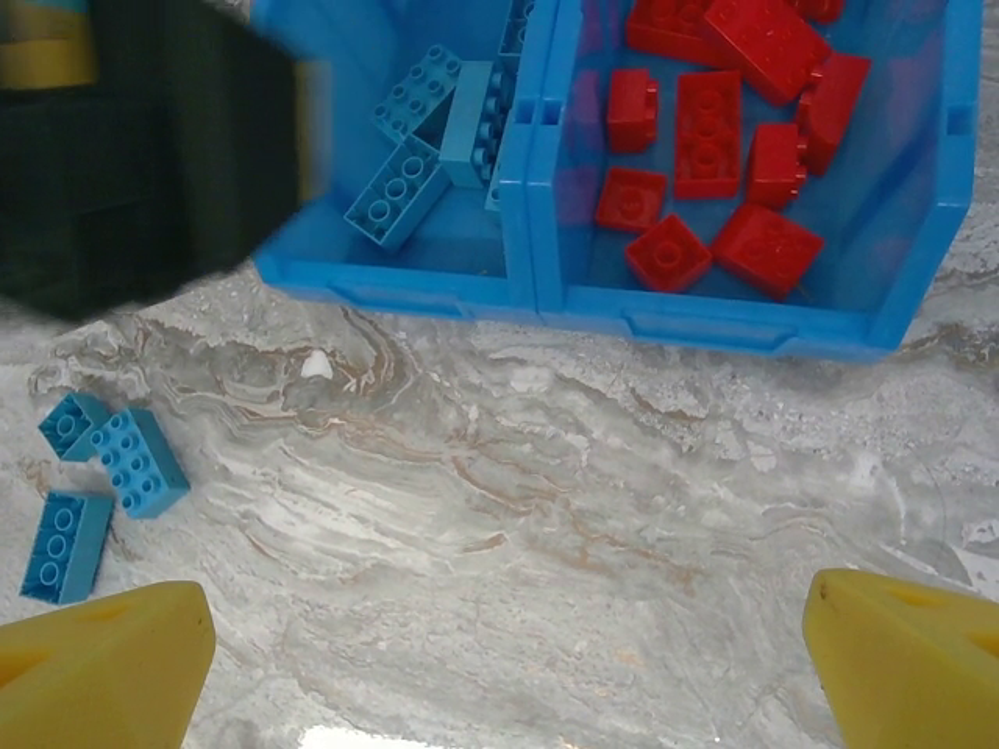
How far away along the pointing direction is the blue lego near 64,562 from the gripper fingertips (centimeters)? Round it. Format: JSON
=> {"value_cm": 22}
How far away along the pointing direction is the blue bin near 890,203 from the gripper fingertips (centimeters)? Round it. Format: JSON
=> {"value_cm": 18}
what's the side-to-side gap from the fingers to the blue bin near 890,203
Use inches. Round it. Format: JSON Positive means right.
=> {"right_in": 6}
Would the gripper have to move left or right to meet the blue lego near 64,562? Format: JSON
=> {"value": "left"}
